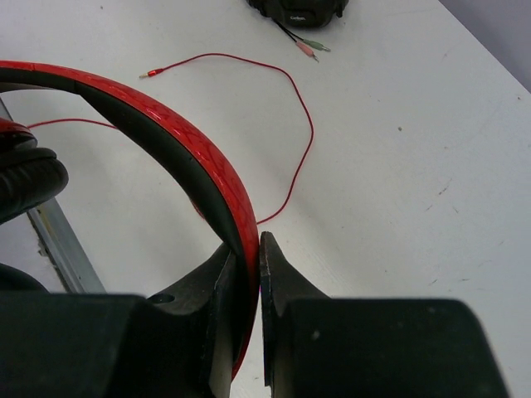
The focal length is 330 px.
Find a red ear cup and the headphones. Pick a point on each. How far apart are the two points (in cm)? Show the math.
Red ear cup: pixel (34, 176), depth: about 13.2 cm
Headphones: pixel (295, 12), depth: about 49.5 cm
Offset across the image: about 31.6 cm
Depth offset = 49.5 - 13.2 = 36.3 cm
Distance = sqrt(offset across the image^2 + depth offset^2) = sqrt(31.6^2 + 36.3^2) = 48.1 cm
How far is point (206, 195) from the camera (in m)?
0.110
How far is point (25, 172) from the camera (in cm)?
12.9
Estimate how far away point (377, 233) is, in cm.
45.4
